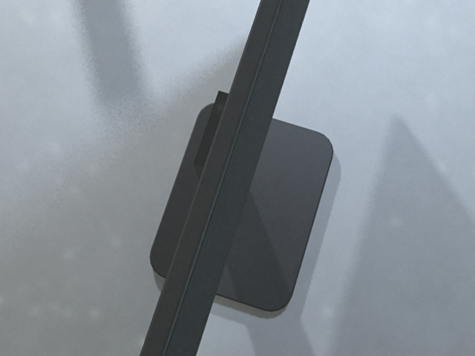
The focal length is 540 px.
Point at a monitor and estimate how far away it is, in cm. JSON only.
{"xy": [268, 204], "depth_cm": 63.5}
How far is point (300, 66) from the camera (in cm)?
68.1
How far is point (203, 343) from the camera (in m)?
0.613
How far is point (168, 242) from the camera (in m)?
0.626
